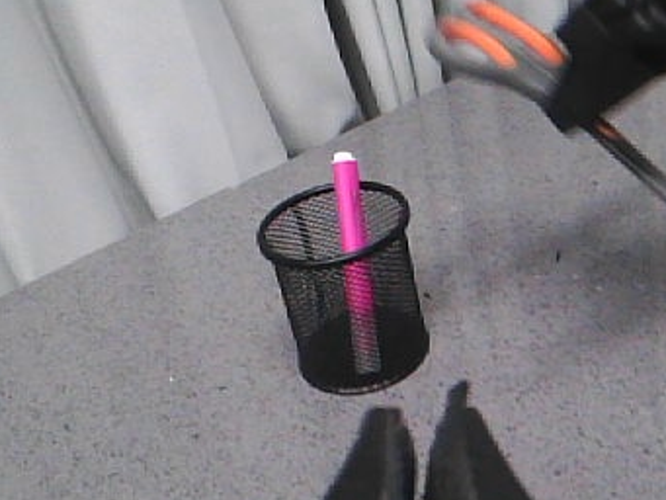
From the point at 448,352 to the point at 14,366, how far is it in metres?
0.290

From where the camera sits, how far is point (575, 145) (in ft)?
2.555

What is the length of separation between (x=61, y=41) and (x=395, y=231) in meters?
0.341

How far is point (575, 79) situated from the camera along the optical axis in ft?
1.427

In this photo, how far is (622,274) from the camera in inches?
24.31

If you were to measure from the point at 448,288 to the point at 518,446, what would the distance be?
0.158 meters

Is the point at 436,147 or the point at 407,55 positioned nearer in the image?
the point at 436,147

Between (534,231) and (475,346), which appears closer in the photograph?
(475,346)

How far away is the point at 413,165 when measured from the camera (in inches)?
31.67

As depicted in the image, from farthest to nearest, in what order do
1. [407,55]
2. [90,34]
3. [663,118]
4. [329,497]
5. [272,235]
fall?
1. [407,55]
2. [663,118]
3. [90,34]
4. [272,235]
5. [329,497]

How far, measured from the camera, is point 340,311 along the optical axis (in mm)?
542

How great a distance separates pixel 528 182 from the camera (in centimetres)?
74.4

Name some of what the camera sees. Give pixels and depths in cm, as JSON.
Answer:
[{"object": "scissors", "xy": [547, 88], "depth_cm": 46.2}]

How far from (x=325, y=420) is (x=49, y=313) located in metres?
0.257

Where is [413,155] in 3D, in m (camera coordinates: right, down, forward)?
(0.068, -0.081, 0.818)

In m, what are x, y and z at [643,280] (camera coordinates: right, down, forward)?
(0.200, 0.020, 0.609)

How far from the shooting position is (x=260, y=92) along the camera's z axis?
0.857 meters

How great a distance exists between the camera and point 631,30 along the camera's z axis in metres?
0.400
